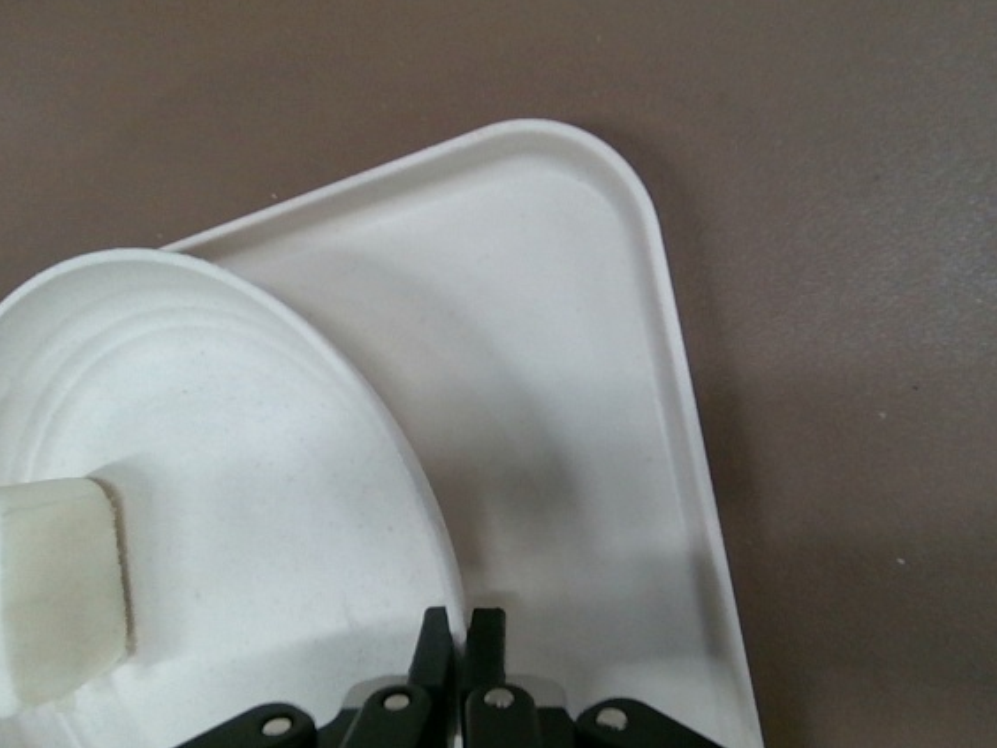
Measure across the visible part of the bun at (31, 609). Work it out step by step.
Actual span ≈ 5.5 cm
Endpoints: (17, 485), (42, 703)
Span in pixels = √((42 - 17)² + (703 - 485)²) = 219 px
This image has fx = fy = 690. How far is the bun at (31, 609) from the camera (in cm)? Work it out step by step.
Distance from the camera = focal length · actual span / span in pixels = 690 · 5.5 / 219 = 17.3 cm
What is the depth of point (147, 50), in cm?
21.4
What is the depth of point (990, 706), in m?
0.14
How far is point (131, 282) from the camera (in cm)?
16.8
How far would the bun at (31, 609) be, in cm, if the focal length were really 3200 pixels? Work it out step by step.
Distance from the camera = focal length · actual span / span in pixels = 3200 · 5.5 / 219 = 80.4 cm
